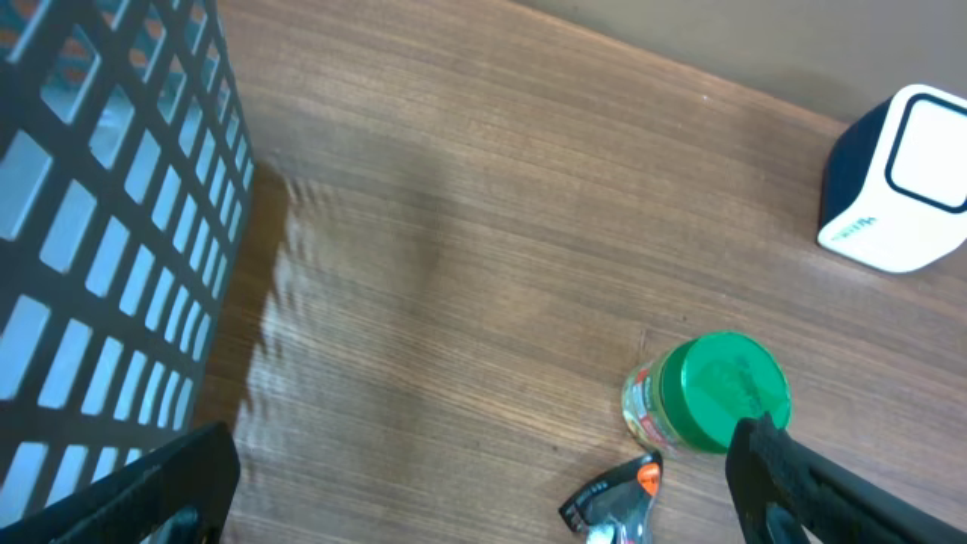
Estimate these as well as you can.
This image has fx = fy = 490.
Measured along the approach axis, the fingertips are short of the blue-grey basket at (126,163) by 9.8 centimeters.
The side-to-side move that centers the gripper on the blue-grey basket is 12.4 centimeters to the left.
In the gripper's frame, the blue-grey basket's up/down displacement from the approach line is 3.2 centimeters up.
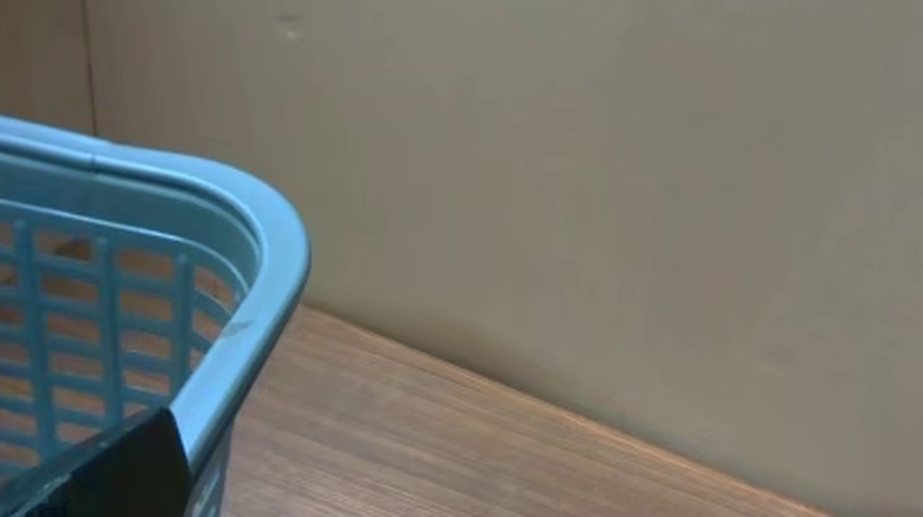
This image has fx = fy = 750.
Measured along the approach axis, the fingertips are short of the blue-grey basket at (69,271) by 20.6 centimeters.
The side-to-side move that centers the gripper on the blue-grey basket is 21.9 centimeters to the left.
